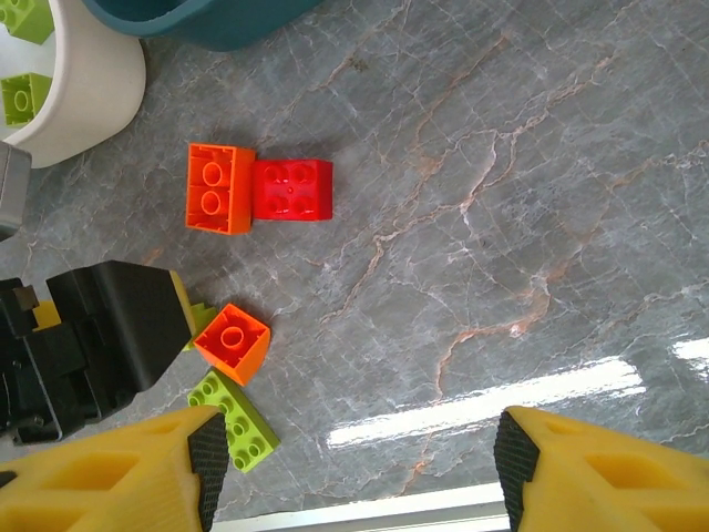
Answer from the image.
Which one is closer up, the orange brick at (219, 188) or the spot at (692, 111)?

spot at (692, 111)

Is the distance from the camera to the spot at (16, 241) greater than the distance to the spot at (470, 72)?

Yes.

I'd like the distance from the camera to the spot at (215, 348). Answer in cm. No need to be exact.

25

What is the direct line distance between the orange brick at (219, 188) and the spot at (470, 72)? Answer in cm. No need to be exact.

15

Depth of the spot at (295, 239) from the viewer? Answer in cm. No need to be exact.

25

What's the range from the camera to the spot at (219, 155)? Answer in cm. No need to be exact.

24

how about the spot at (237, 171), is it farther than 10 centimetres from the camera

Yes.

